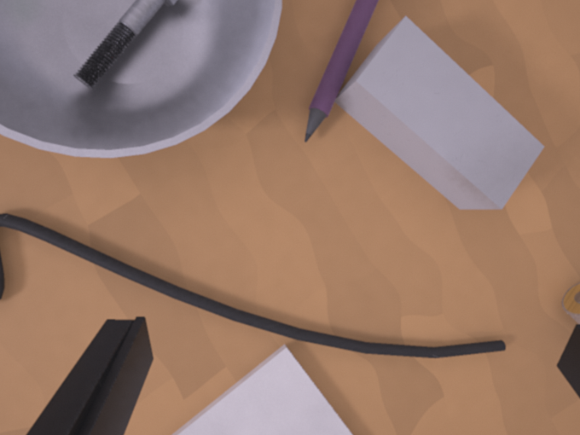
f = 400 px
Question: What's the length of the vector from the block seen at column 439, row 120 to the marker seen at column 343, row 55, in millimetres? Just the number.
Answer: 62

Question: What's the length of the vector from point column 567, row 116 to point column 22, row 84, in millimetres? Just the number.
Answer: 306

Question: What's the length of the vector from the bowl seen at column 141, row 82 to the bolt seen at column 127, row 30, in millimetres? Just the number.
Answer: 24

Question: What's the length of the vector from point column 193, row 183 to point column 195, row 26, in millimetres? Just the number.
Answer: 80

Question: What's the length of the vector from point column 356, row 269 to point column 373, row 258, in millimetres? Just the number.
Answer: 12

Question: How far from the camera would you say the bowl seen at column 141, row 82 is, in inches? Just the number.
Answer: 7.9

